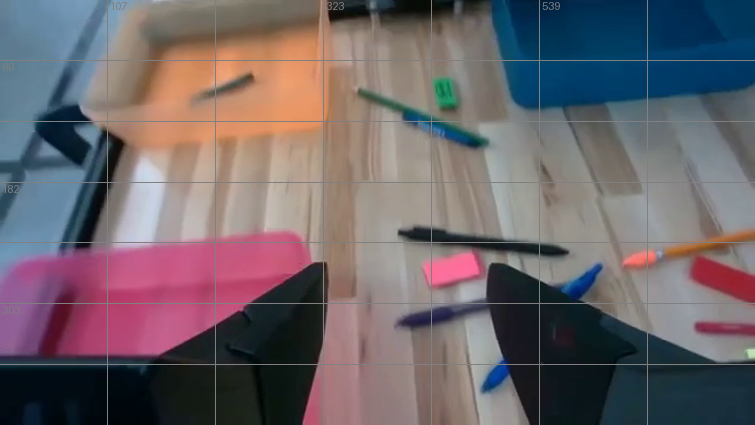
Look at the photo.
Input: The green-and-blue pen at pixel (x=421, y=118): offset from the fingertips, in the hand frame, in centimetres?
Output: 3.4 to the right / 1.3 up / 32.8 forward
